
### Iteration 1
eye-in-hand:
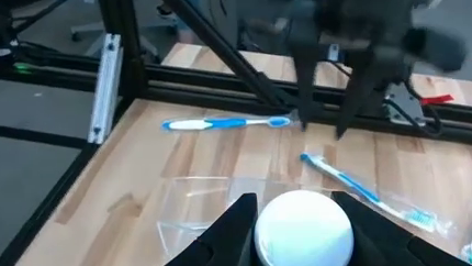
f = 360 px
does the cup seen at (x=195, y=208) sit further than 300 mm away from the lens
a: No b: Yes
b: Yes
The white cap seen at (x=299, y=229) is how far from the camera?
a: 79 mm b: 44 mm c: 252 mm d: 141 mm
a: 79 mm
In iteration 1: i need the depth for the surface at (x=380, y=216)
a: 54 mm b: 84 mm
b: 84 mm
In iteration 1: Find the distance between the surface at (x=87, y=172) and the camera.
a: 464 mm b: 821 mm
a: 464 mm

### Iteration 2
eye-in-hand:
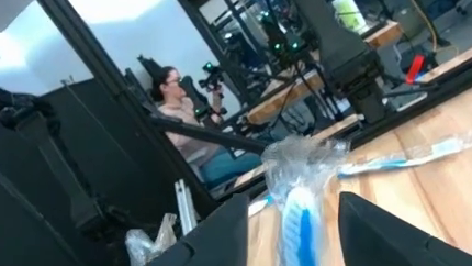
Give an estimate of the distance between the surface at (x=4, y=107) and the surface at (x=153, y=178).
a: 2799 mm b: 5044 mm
a: 2799 mm
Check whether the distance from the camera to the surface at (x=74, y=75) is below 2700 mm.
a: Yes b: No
b: No
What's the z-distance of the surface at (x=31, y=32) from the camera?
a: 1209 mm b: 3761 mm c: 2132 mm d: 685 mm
b: 3761 mm

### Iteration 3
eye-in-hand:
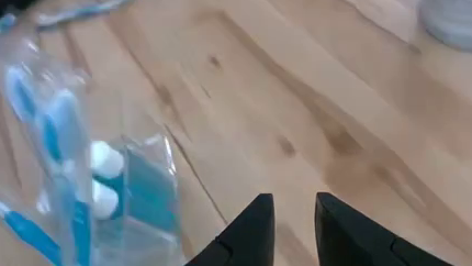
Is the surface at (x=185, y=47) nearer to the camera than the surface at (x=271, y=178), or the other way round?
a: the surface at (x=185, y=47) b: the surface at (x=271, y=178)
b: the surface at (x=271, y=178)
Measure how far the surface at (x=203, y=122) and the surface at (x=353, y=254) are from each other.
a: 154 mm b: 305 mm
b: 305 mm

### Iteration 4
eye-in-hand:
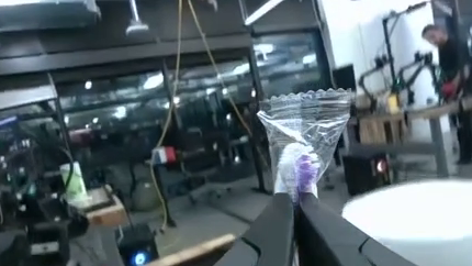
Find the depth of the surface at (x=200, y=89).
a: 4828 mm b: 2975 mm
a: 4828 mm
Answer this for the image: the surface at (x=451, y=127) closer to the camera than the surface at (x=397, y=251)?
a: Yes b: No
b: No
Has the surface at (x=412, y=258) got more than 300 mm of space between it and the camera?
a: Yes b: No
b: No
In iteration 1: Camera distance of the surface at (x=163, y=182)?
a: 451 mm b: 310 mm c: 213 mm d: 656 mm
a: 451 mm
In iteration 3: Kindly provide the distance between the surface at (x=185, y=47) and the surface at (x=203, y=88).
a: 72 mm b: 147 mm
a: 72 mm

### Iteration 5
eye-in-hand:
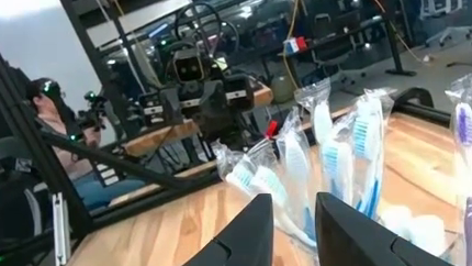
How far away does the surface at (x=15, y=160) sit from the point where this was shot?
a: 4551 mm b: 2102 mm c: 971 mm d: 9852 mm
c: 971 mm
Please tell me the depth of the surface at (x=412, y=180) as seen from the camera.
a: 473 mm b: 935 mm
a: 473 mm
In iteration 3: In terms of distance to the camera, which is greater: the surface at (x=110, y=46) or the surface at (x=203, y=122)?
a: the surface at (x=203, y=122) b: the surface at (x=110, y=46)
b: the surface at (x=110, y=46)
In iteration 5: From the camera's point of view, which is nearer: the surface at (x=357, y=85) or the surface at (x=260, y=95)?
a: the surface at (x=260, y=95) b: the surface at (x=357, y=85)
a: the surface at (x=260, y=95)
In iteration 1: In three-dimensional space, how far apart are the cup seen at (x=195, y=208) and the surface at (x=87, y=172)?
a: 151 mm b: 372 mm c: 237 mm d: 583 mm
a: 151 mm
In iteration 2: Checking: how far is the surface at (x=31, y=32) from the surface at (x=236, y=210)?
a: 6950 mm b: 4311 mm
b: 4311 mm
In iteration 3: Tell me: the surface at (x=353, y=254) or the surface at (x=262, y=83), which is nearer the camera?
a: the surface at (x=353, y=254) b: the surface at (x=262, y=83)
a: the surface at (x=353, y=254)
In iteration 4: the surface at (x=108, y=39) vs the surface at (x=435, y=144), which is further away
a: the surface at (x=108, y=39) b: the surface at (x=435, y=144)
a: the surface at (x=108, y=39)
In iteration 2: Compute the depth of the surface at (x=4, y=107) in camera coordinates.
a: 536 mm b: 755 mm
b: 755 mm
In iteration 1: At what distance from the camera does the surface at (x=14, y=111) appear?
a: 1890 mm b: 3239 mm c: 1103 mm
a: 1890 mm
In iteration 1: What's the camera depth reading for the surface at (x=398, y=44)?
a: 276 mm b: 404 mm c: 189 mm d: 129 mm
a: 276 mm
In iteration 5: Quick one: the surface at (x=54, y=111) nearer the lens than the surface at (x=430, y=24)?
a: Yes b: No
a: Yes
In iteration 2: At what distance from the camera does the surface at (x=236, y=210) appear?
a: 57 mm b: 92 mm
b: 92 mm
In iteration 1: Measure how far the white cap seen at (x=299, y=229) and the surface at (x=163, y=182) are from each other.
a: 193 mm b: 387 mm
b: 387 mm
